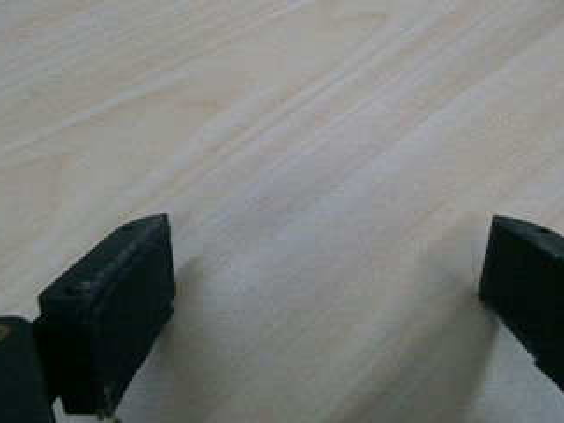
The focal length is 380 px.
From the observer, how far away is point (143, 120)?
0.14m

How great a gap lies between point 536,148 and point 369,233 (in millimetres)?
67

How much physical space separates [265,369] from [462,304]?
0.06 meters

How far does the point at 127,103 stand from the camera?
145 mm

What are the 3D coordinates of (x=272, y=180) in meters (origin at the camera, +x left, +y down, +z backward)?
(0.003, -0.010, -0.127)

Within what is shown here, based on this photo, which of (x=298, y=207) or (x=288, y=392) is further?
(x=298, y=207)

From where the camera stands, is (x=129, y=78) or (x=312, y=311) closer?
(x=312, y=311)

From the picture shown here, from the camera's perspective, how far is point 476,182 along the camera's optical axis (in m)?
0.12

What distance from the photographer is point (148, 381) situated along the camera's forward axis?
100 mm

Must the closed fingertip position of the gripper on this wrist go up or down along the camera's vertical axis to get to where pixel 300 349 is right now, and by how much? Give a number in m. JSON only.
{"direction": "down", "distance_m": 0.030}

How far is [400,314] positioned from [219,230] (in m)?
0.06

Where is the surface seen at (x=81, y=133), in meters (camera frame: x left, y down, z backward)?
(0.072, -0.028, -0.140)

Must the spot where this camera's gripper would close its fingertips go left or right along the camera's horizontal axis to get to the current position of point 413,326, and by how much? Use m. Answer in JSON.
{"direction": "right", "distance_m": 0.023}

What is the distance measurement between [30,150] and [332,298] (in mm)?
117

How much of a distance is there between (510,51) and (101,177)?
16.3 centimetres

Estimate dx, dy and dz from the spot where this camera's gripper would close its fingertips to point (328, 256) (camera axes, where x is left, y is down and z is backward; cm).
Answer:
(-0.1, 0.6, -0.1)

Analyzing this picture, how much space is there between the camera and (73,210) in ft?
0.41

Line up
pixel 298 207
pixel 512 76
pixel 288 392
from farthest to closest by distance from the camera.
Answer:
pixel 512 76, pixel 298 207, pixel 288 392

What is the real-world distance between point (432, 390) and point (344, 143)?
3.16 inches

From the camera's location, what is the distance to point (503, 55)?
0.15 metres

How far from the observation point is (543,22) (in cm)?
15.7

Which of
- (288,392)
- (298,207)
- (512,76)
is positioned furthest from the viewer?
(512,76)

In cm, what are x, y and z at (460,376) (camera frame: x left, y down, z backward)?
(-4.7, 4.3, -9.8)

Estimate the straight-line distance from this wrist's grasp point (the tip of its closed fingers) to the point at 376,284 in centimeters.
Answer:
2.0

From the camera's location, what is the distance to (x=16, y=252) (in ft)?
0.40

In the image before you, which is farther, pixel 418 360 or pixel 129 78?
pixel 129 78

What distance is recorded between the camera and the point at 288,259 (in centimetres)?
11.5
